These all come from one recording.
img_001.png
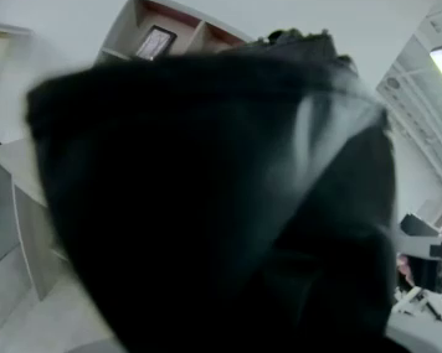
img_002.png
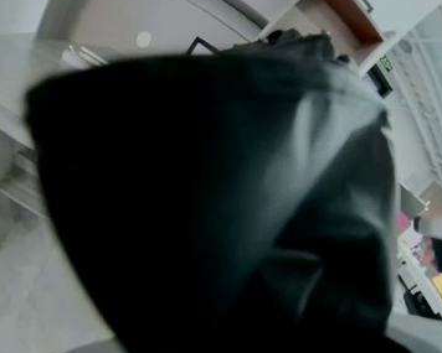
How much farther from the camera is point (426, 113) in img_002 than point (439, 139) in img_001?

0.41 m.

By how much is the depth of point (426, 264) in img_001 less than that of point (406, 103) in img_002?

2.48 m.

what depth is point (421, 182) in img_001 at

Around 2.94 m.

